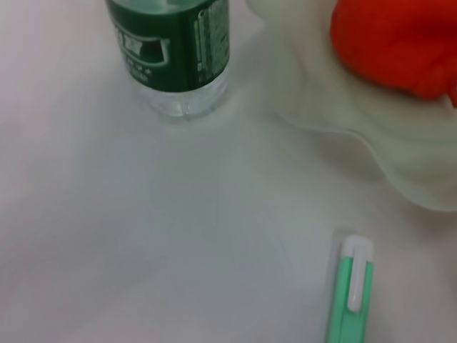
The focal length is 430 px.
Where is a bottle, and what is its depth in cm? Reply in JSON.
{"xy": [174, 51], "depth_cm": 20.4}
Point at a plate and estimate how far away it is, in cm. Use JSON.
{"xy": [343, 108], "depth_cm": 25.8}
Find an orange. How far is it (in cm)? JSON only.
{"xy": [400, 42], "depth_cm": 23.3}
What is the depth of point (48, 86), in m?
0.27
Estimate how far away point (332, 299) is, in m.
0.21
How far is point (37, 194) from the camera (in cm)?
23.3
